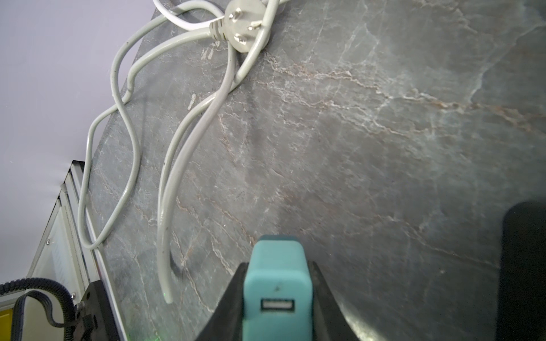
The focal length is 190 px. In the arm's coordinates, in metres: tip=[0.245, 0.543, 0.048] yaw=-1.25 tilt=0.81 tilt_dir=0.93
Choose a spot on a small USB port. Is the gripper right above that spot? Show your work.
Small USB port: pixel (272, 304)
Going straight down, the gripper lands at: (301, 255)
Gap right in the image ≈ 0.011 m (measured in the arm's xy plane; from this camera angle, the point appears left of the landing spot)
Gap up in the image ≈ -0.003 m
Image right, in the arm's axes = (cos(yaw), sin(yaw)) = (cos(-1.25), sin(-1.25)) = (0.315, -0.949)
Image up, in the arm's axes = (-sin(yaw), cos(yaw)) = (0.949, 0.315)
Move = gap right × image right + gap up × image up = 0.011 × (0.315, -0.949) + (-0.003) × (0.949, 0.315) = (0.001, -0.011) m
Target = tip + move = (0.245, 0.543) + (0.001, -0.011) = (0.246, 0.532) m
Length of the move = √(0.001² + (-0.011)²) = 0.011 m
Lined up (within 0.02 m)? 0.011 < 0.02, so yes
